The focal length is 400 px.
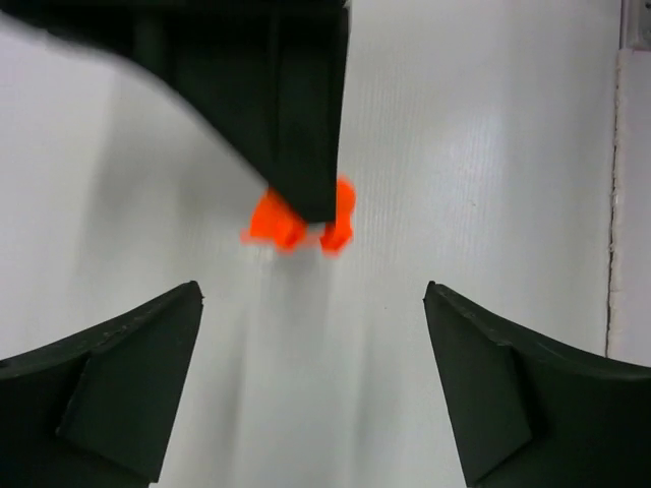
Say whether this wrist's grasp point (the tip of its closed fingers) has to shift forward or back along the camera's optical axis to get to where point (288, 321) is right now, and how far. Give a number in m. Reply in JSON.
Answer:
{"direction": "forward", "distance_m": 0.158}

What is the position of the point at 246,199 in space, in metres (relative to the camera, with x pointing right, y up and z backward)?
(-0.065, 0.035, -0.312)

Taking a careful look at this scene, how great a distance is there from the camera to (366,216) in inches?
12.60

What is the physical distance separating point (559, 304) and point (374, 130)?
0.691 feet

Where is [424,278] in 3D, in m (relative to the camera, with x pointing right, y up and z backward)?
(0.076, -0.027, -0.320)

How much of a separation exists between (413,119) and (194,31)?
0.236 m

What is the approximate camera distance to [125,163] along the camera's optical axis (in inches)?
12.05

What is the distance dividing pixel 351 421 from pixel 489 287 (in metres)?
0.153

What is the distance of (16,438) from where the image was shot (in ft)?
0.209

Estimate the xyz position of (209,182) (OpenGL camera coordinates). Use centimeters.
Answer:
(-9.4, 4.8, -31.1)

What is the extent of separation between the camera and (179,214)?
30.6 centimetres

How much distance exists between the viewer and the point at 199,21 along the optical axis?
12.6cm

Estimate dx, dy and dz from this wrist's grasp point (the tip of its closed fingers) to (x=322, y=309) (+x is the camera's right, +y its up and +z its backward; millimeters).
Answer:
(2, -32, -161)

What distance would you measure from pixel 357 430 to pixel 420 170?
0.212 metres

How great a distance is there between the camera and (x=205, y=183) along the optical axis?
0.310 metres

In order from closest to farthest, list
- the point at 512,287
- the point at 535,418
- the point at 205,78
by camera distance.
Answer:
the point at 535,418, the point at 205,78, the point at 512,287

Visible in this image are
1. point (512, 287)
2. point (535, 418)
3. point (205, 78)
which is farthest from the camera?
point (512, 287)

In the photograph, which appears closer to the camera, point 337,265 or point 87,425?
point 87,425

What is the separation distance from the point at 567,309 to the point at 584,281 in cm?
2.9

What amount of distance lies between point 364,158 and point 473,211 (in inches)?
3.95

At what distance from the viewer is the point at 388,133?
1.077 feet

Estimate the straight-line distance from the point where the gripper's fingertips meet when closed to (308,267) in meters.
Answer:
0.163

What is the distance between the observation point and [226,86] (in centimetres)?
13.6

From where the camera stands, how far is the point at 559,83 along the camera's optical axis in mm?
347

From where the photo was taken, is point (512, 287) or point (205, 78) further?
point (512, 287)

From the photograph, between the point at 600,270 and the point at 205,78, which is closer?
the point at 205,78

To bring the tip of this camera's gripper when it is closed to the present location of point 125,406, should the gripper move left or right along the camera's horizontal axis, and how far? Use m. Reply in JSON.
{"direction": "left", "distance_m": 0.043}
